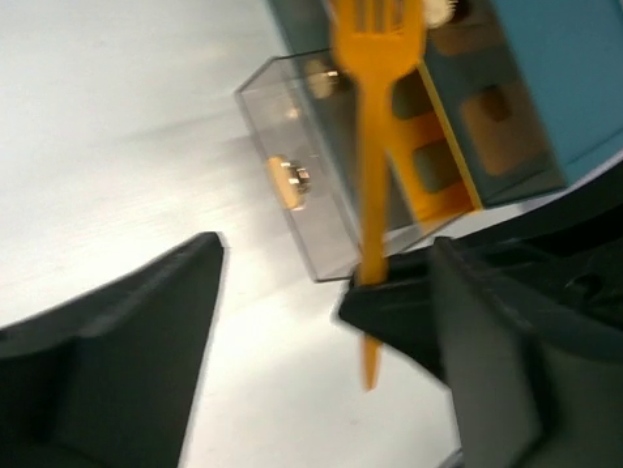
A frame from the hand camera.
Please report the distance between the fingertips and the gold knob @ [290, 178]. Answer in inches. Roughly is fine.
8 inches
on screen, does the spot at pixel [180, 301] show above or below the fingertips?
below
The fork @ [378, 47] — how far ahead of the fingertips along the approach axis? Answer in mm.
52 millimetres
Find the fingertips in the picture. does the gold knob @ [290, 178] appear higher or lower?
higher
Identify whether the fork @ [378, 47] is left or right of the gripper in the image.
right
